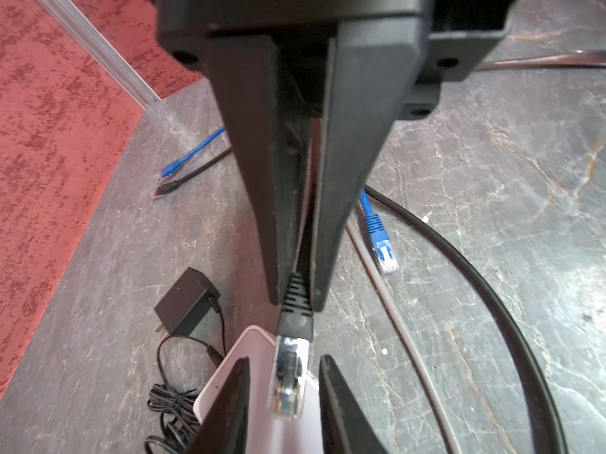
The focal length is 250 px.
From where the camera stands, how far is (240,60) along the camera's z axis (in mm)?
64

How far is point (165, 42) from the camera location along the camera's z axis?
2.68 inches

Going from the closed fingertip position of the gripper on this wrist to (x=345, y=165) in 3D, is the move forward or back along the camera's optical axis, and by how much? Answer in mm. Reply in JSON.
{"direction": "back", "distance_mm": 25}

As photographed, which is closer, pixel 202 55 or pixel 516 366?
pixel 202 55

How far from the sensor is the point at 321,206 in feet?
0.247

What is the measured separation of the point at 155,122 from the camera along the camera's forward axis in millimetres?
503

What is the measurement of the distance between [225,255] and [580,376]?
10.16 inches

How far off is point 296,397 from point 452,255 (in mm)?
146

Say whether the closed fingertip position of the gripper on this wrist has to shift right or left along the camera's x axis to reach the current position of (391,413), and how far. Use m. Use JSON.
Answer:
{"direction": "right", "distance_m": 0.060}

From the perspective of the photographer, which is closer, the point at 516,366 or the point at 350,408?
the point at 350,408

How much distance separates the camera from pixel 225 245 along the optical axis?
0.897ft

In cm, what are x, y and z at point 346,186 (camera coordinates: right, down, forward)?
(1.2, -1.0, 7.2)

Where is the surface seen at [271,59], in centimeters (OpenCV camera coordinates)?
(-0.8, -3.9, 6.3)

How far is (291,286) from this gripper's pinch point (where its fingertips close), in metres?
0.030

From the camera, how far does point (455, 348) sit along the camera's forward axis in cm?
16.1

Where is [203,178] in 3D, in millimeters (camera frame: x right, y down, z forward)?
(-140, -64, 348)

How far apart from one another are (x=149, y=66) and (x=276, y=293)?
68.0 cm

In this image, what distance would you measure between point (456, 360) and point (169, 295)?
228 mm

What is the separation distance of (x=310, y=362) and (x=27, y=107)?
0.577 m

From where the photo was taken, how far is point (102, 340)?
0.281 m

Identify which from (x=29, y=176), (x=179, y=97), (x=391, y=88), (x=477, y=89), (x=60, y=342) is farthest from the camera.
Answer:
(x=179, y=97)

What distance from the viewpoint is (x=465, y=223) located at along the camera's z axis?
0.191 meters

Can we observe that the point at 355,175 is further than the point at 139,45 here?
No

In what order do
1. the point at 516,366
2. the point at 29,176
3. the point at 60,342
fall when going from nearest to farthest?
the point at 516,366, the point at 60,342, the point at 29,176

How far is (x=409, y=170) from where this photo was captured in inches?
8.98

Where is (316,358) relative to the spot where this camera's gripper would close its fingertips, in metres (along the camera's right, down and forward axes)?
(0.017, 0.039, 0.093)

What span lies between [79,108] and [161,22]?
59.0 cm
